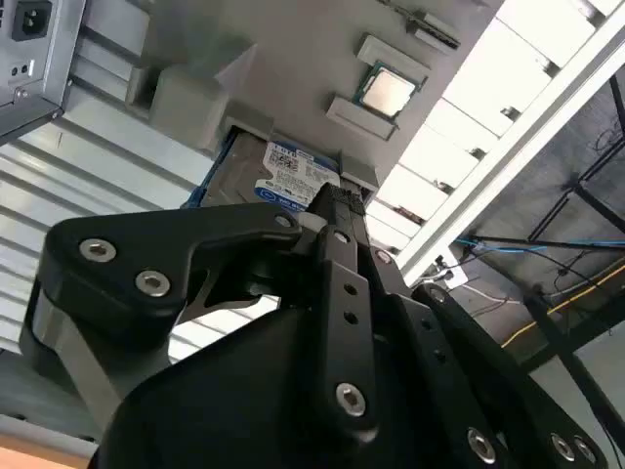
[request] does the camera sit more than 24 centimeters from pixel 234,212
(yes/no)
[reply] No.
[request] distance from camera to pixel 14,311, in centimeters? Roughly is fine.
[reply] 45
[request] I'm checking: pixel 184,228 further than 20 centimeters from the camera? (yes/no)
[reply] No.
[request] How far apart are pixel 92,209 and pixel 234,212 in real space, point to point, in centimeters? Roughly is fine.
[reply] 33
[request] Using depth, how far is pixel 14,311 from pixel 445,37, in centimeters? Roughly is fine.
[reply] 53
